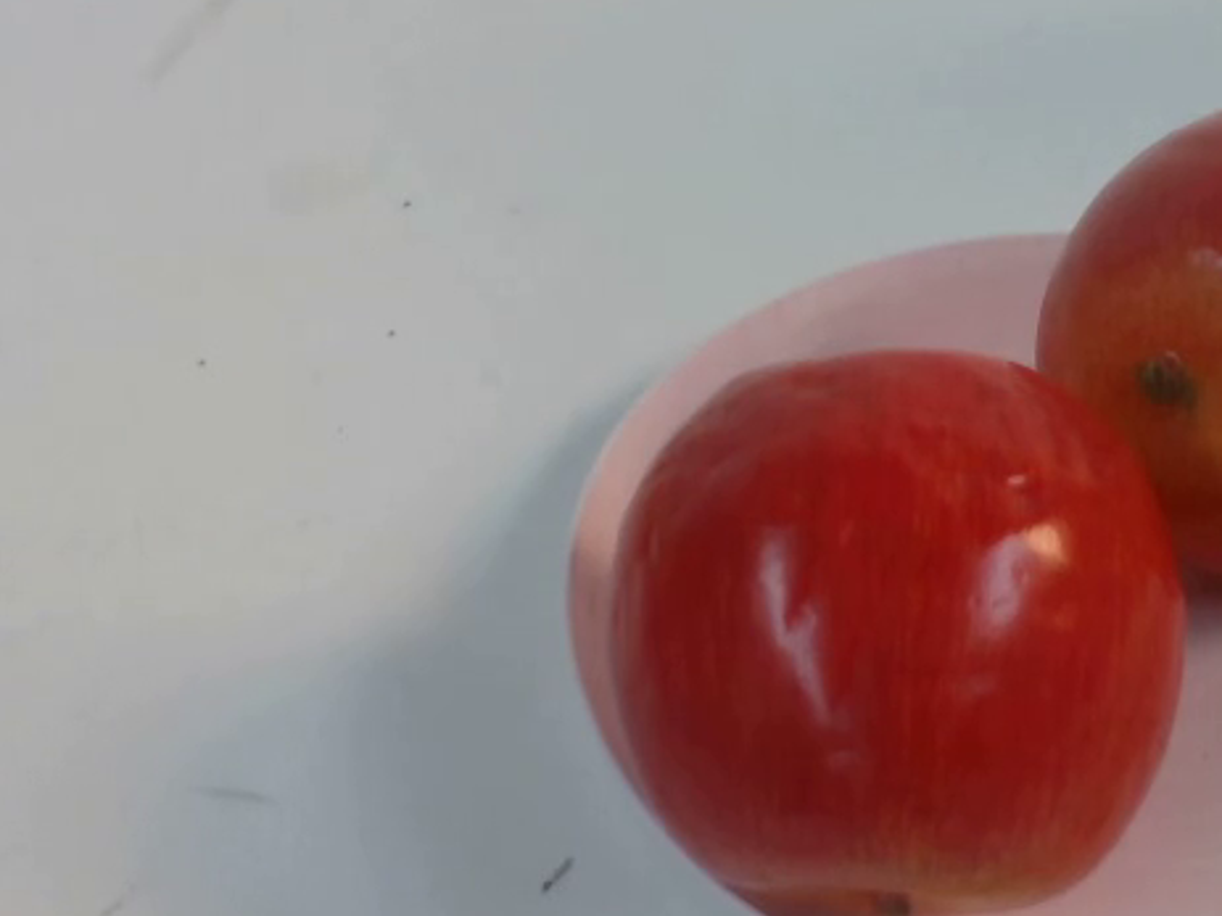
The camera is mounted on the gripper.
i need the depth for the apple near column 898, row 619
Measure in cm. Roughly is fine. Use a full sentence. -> The z-distance from the camera to the apple near column 898, row 619 is 19 cm.
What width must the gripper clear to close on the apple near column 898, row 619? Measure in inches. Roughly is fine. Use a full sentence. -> The physical width of the apple near column 898, row 619 comes out to 3 in.
